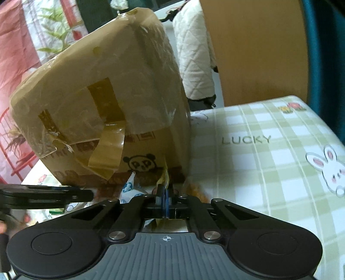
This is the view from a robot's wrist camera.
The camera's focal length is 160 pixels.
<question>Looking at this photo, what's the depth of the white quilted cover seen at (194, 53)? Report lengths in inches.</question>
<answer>24.6 inches</answer>
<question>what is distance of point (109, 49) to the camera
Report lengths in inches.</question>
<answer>5.0 inches</answer>
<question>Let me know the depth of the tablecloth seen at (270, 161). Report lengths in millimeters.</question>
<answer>218 millimeters</answer>
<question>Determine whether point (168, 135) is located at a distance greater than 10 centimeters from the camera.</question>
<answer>yes</answer>
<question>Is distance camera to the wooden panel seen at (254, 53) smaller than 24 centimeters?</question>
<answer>no</answer>
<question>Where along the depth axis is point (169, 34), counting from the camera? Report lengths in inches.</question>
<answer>45.3 inches</answer>
